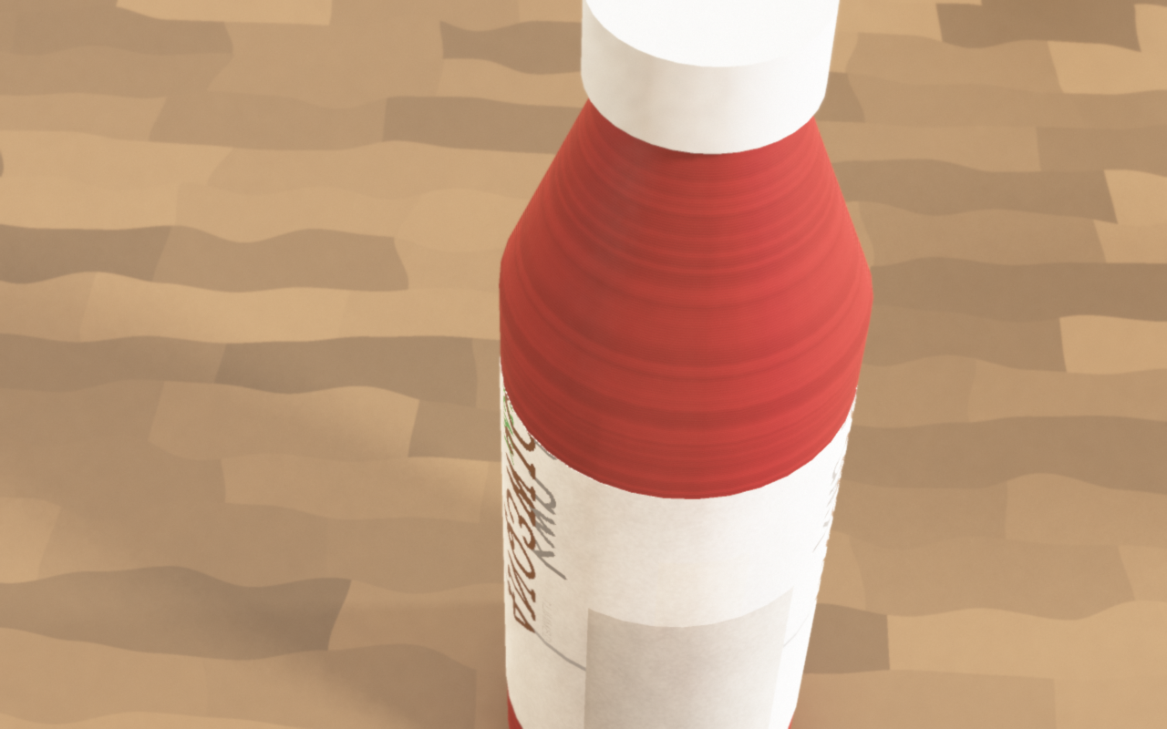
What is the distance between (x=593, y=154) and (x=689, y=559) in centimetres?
6.3

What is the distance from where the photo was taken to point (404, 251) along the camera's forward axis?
41.9 cm

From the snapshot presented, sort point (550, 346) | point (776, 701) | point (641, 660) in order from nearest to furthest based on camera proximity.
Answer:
point (550, 346) → point (641, 660) → point (776, 701)

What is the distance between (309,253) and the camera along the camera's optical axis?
0.42 m

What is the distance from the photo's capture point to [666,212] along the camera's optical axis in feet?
0.75

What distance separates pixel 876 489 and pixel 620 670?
0.354ft

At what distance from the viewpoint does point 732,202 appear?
22.7 centimetres

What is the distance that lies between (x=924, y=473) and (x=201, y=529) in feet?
0.47

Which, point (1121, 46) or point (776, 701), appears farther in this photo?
point (1121, 46)

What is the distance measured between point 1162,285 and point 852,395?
18.3 centimetres

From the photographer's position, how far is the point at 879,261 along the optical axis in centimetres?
42.0

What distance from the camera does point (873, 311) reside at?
410mm

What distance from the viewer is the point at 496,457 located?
38.0 cm

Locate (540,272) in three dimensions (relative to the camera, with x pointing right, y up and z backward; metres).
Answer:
(-0.006, 0.012, -0.244)

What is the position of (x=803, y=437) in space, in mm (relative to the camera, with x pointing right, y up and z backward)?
(29, -10, -251)

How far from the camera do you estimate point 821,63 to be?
0.22 m

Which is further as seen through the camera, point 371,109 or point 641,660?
point 371,109
